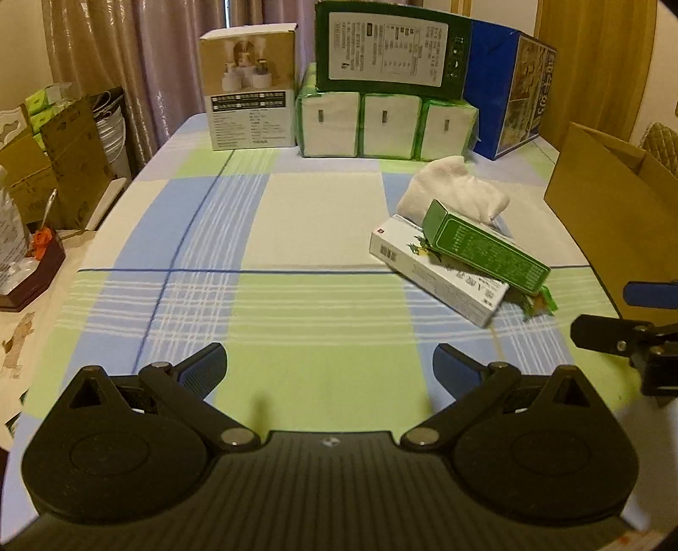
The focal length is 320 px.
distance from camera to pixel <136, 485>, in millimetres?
39
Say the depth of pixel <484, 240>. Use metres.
0.227
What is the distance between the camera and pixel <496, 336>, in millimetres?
232
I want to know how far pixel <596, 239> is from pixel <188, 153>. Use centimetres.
58.5
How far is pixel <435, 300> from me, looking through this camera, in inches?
10.3
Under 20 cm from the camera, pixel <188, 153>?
No
